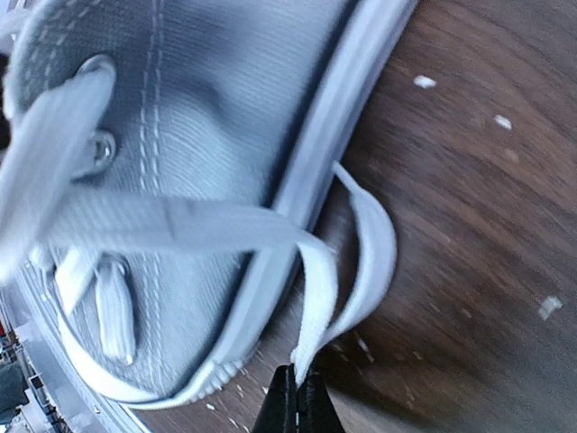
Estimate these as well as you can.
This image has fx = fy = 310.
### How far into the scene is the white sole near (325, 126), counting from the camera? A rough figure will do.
Looking through the camera, the white sole near (325, 126) is about 3 in away.

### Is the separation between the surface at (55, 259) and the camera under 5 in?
yes

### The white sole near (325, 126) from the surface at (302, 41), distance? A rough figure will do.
The real-world distance between the white sole near (325, 126) and the surface at (302, 41) is approximately 1 in.

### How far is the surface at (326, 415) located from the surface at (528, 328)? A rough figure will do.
The real-world distance between the surface at (326, 415) and the surface at (528, 328) is approximately 2 in.

